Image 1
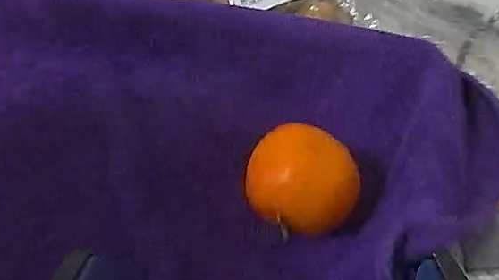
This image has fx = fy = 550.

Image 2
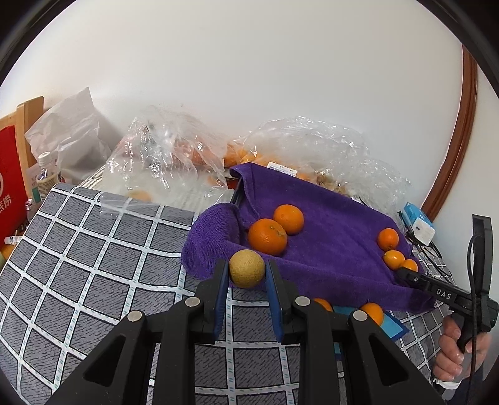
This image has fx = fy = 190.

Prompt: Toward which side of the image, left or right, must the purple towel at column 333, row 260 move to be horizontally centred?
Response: left

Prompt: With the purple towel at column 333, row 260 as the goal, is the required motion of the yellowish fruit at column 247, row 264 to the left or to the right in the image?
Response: right

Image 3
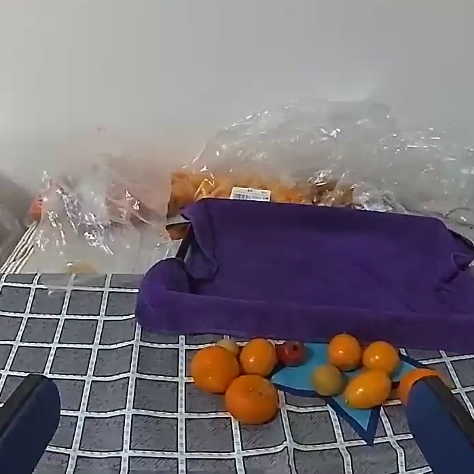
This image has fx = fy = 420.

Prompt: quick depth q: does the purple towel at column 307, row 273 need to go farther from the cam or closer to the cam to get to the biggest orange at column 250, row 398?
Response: closer

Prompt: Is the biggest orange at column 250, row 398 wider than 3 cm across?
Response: yes

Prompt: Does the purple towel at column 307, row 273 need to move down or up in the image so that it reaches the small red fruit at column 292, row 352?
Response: down

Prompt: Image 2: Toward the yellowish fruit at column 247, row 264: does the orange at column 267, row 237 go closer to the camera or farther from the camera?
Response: closer

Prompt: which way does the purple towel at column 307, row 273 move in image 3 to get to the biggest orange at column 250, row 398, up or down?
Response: down

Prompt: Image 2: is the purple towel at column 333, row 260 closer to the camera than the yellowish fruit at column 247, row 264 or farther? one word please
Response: farther

